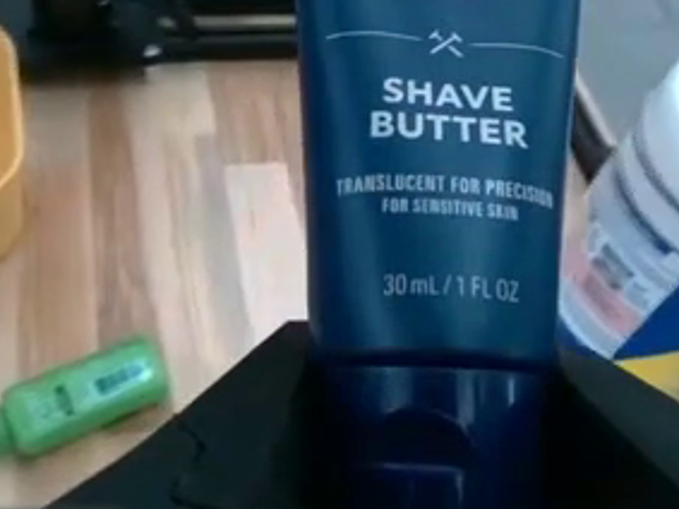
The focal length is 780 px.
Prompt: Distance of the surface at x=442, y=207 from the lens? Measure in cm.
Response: ~8.9 cm

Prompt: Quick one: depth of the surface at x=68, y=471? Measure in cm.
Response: ~40.8 cm

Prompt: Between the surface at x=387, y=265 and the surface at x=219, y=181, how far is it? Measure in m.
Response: ~0.459 m

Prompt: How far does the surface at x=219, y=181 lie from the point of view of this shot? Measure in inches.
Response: ~21.2 in

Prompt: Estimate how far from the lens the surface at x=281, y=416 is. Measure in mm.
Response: ~78 mm

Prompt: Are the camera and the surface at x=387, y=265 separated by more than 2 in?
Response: yep

